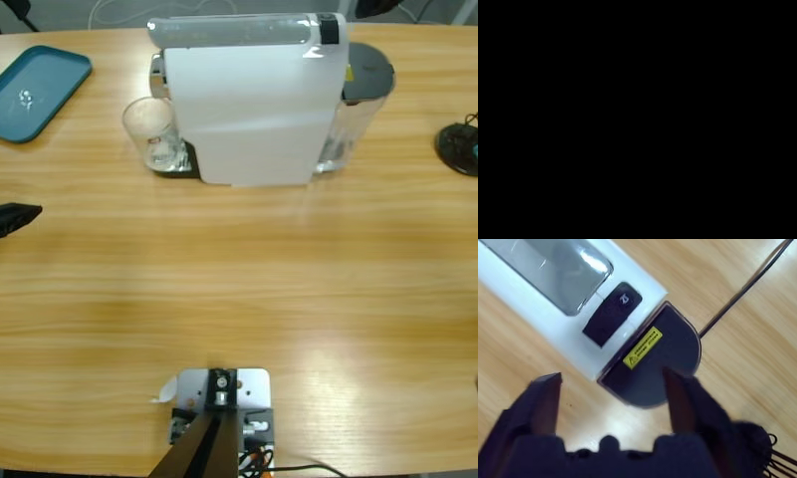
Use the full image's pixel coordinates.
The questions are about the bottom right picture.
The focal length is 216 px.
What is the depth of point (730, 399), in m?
0.38
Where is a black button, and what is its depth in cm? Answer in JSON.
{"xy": [613, 312], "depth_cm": 15.6}
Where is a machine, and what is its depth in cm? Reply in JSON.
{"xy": [516, 266], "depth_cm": 15.8}
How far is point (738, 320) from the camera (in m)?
0.37
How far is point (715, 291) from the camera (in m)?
0.37
